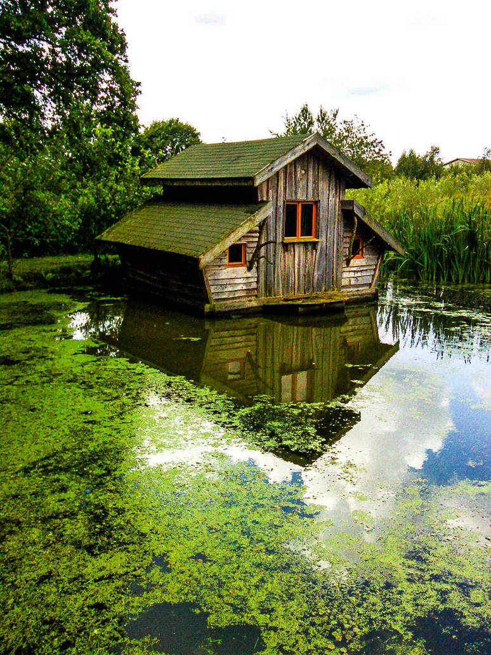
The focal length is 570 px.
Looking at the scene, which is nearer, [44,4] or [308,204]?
[308,204]

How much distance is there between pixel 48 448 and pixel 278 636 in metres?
3.31

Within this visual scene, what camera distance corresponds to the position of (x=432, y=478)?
17.4 ft

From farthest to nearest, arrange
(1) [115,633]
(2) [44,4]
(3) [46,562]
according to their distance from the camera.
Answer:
(2) [44,4] > (3) [46,562] > (1) [115,633]

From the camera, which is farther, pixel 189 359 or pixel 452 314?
pixel 452 314

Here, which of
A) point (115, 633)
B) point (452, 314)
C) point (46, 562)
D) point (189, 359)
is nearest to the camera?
point (115, 633)

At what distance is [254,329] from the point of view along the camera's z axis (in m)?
10.9

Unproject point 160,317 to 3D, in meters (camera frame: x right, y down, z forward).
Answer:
(-1.78, -0.22, 11.90)

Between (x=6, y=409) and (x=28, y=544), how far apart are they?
2.87 meters

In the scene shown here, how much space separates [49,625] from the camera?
3389 mm

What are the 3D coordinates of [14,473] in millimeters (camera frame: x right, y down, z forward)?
(-2135, 1354, 5234)

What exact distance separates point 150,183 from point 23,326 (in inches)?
273

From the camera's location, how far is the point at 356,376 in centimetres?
830

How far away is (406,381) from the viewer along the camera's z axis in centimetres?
813

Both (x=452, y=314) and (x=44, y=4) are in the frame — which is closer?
(x=452, y=314)

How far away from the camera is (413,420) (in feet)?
21.9

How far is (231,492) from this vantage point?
4938mm

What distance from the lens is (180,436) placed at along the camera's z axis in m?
6.11

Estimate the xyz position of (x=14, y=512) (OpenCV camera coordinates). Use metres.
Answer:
(-1.88, 1.50, 4.60)

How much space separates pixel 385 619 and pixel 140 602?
5.03ft

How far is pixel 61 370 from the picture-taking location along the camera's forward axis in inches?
321

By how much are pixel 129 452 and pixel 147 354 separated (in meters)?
3.49

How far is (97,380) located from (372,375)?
3.97 meters
